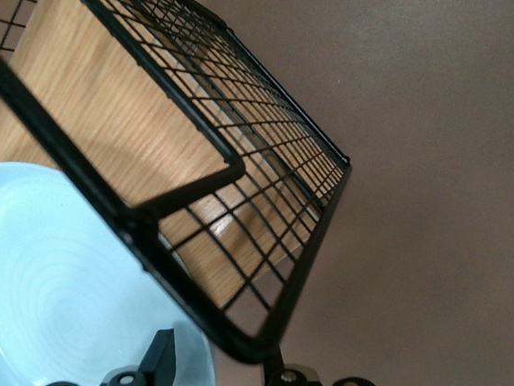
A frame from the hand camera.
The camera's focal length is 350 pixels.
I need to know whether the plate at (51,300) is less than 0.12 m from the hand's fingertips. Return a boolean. true
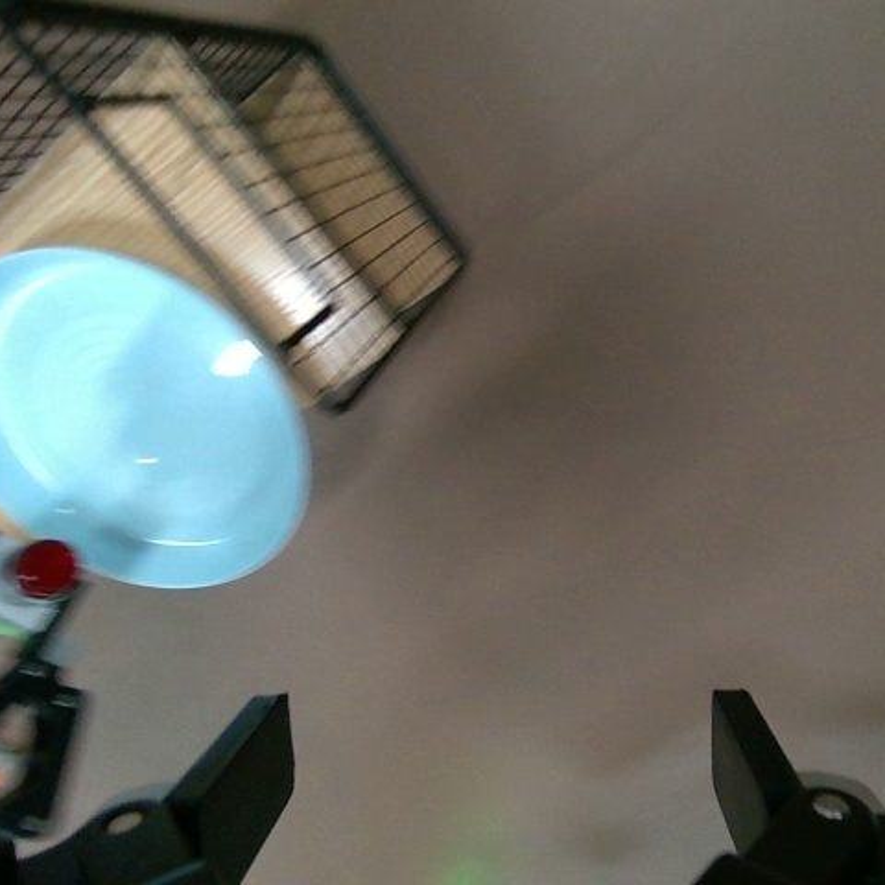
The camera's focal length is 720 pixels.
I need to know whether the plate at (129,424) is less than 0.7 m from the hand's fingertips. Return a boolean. true
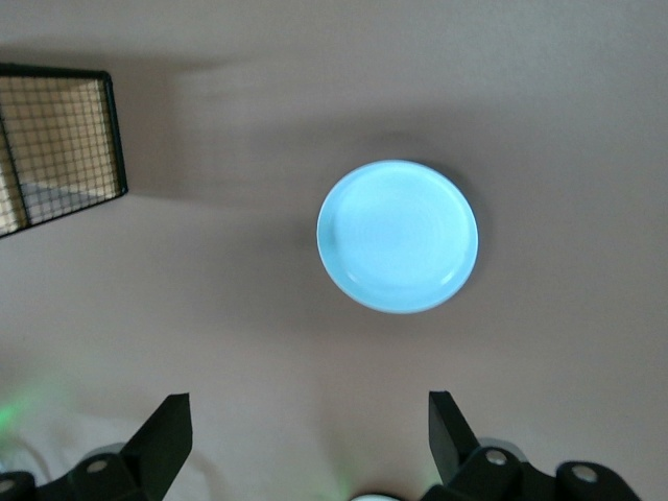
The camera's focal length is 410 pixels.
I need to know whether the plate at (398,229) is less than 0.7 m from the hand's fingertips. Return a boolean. true
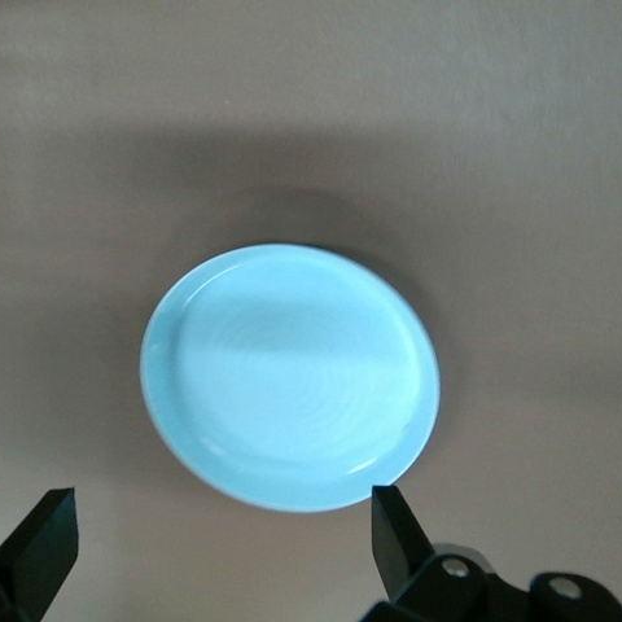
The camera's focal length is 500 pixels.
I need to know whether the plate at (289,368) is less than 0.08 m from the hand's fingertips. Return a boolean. false
